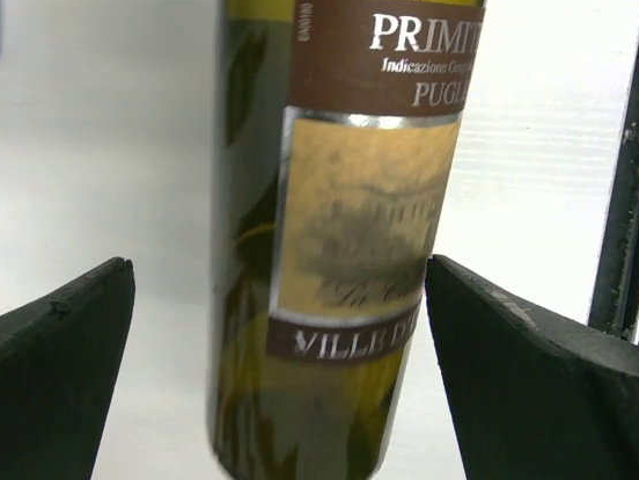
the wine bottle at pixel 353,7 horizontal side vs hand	right
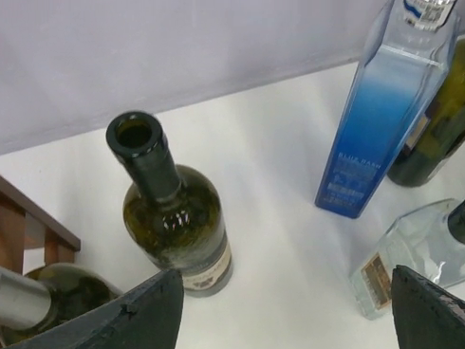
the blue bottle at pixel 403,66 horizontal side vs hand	right
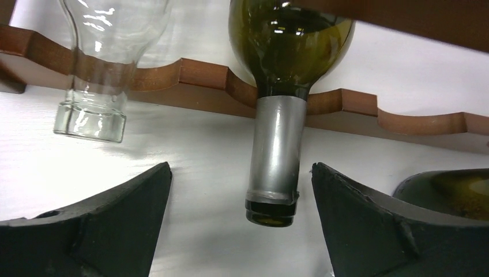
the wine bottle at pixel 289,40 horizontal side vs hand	right
